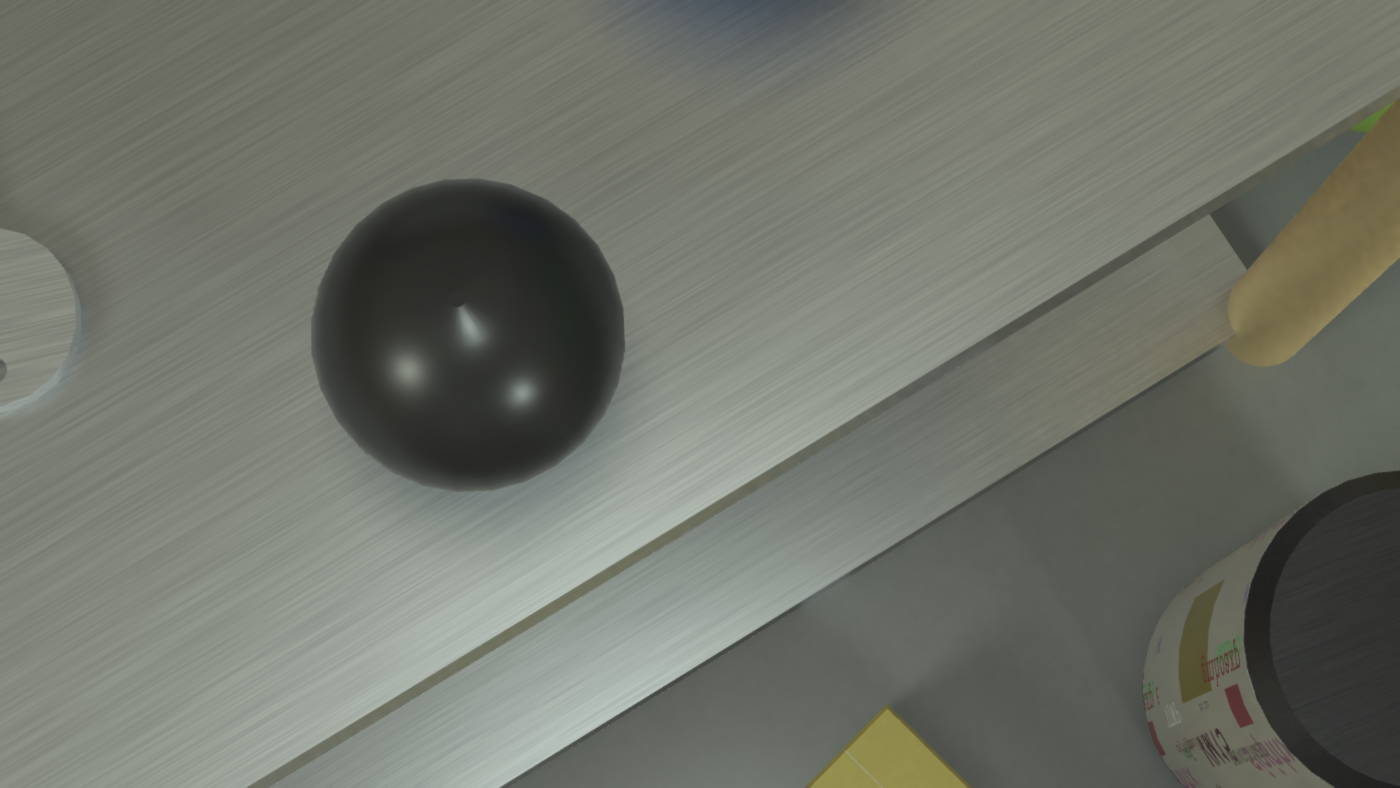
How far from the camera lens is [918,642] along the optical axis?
0.64m

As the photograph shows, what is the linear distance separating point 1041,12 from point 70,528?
16.1cm

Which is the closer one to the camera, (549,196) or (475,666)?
(549,196)

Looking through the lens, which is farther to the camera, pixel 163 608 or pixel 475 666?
pixel 475 666

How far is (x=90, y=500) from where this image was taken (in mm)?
384

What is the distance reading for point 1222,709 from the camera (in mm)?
547

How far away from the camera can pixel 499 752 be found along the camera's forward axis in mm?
616

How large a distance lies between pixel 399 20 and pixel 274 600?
0.09 metres

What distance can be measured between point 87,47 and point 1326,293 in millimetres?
289

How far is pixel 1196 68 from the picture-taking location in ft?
1.31

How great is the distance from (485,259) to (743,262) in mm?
55

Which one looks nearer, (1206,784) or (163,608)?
(163,608)

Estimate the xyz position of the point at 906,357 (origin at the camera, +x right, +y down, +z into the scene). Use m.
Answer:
(0.030, -0.005, 0.389)

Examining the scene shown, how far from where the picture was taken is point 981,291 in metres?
0.39

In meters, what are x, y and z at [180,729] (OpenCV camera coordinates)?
(-0.073, 0.047, 0.378)

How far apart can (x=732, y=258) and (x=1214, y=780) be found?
0.25m

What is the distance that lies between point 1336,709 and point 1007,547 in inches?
5.48

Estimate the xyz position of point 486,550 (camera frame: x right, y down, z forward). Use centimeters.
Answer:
(-3.0, 2.2, 38.3)

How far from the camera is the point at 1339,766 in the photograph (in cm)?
51.0

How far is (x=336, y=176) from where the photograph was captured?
0.39 metres

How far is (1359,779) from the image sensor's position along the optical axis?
0.51 metres
